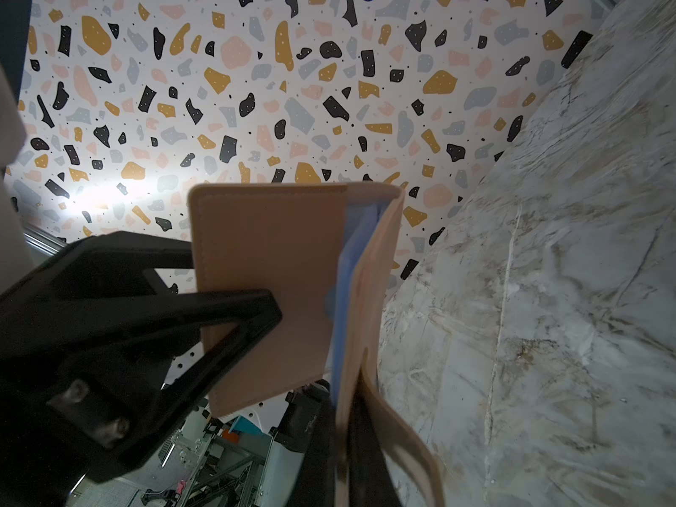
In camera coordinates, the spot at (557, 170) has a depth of 37 centimeters.
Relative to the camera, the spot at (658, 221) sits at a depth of 23 centimeters.
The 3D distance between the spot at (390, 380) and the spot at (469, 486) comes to 22 centimeters.
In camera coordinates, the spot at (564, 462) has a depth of 21 centimeters.
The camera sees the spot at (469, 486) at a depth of 27 centimeters.
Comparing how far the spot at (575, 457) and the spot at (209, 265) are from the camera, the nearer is the spot at (209, 265).
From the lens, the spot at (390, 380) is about 49 centimeters away.
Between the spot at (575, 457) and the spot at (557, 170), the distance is 32 centimeters.
